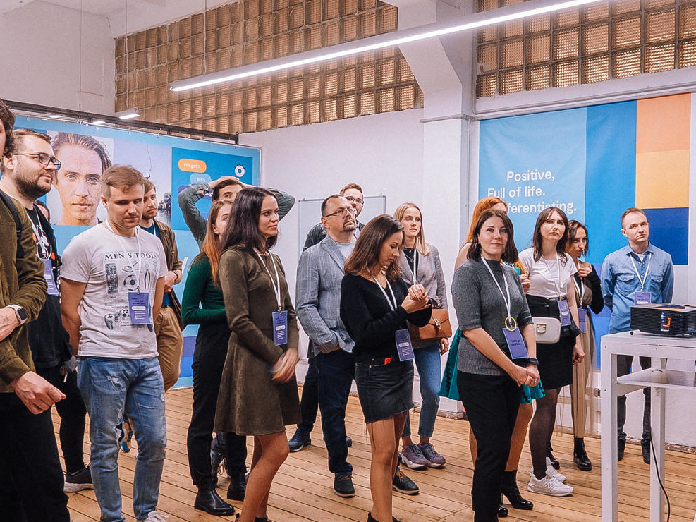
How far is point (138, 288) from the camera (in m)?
3.400
